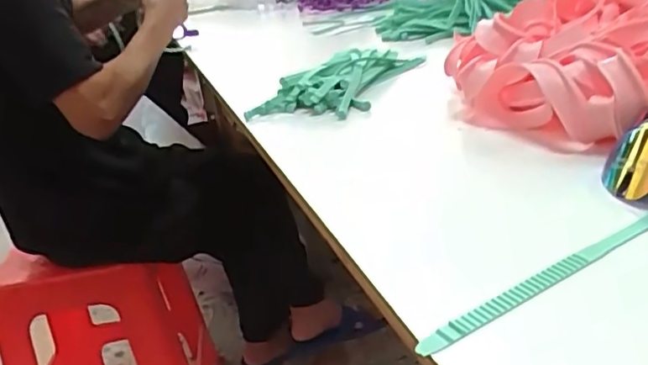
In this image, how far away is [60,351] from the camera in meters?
1.371

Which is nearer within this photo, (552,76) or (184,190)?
(552,76)

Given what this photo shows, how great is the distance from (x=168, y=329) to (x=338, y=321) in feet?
1.302

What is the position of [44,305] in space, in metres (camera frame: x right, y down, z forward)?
(-0.491, 0.216, 1.057)

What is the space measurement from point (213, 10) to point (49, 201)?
1.078m

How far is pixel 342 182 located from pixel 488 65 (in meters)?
0.305

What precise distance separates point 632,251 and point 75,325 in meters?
1.289

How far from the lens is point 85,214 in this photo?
3.489 feet

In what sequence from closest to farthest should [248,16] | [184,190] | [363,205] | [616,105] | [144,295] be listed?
1. [616,105]
2. [363,205]
3. [144,295]
4. [184,190]
5. [248,16]

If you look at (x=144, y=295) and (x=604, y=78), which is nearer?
(x=604, y=78)

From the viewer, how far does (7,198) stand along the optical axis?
1.010m

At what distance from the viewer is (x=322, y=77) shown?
0.747 m

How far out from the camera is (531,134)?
1.821ft

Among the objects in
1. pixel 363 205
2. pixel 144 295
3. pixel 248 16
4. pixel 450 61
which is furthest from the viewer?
pixel 248 16

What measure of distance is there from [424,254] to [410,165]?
210 mm

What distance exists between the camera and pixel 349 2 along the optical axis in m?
1.630

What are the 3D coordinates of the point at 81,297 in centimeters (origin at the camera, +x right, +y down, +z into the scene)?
(-42.6, 20.1, 105.7)

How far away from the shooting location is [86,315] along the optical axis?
140.7 cm

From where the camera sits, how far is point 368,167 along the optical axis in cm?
81.6

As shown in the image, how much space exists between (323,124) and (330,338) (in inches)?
32.84

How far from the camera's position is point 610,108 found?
48.4 centimetres

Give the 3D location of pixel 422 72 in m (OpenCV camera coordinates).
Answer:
(0.142, -0.158, 0.865)

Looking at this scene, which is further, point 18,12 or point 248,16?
point 248,16
